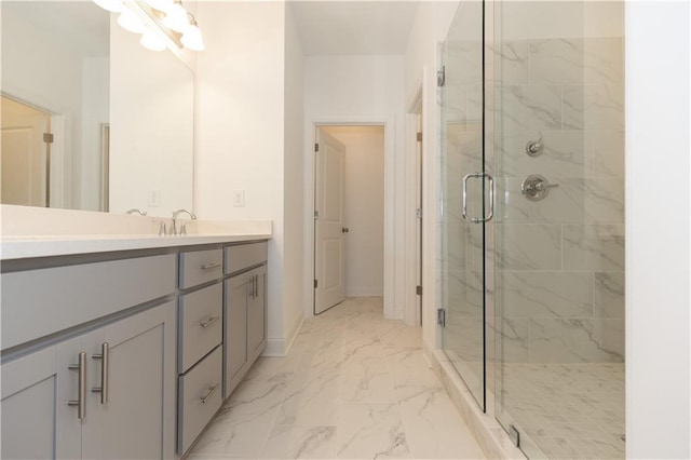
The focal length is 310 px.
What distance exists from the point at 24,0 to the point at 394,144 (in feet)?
8.32

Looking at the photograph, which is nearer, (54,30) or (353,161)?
(54,30)

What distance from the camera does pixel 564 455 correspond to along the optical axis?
1.04 m

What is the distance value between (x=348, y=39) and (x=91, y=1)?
204 cm

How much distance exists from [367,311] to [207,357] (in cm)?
231

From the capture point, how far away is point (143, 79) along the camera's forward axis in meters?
1.62

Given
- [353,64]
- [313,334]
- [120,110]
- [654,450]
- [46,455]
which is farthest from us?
[353,64]

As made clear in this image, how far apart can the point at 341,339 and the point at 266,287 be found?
0.78 metres

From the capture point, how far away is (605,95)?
1.62 meters

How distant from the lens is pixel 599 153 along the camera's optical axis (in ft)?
5.43

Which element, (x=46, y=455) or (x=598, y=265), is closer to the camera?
(x=46, y=455)

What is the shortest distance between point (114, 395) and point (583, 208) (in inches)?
82.2

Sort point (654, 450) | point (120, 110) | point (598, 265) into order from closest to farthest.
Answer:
1. point (654, 450)
2. point (120, 110)
3. point (598, 265)

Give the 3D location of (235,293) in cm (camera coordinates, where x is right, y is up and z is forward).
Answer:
(-53, -30, 151)

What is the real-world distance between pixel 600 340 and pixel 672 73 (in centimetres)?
173

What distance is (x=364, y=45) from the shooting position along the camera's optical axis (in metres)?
2.94

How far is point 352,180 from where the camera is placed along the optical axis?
14.0 ft

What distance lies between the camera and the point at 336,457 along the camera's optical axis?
1157mm

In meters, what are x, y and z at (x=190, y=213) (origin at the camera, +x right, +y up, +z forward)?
(-0.94, 0.10, 1.91)

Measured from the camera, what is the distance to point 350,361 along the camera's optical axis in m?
2.03

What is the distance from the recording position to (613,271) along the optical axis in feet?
5.51

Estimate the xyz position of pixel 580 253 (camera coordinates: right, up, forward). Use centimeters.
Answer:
(128, -13, 171)

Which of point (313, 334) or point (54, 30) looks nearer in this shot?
point (54, 30)
